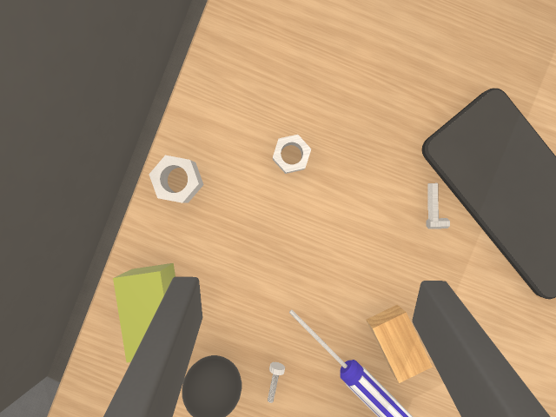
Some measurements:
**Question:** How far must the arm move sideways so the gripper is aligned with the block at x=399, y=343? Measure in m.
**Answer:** 0.080 m to the right, more or less.

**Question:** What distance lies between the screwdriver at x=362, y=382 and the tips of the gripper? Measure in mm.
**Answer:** That's about 182 mm.

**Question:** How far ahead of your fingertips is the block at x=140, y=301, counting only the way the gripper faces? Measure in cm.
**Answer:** 10.1 cm ahead.

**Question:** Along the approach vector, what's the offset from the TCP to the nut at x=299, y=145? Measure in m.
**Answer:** 0.162 m.

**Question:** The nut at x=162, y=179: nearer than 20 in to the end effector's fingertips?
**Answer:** Yes.

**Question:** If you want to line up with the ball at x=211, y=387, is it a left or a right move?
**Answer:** Left, no doubt.

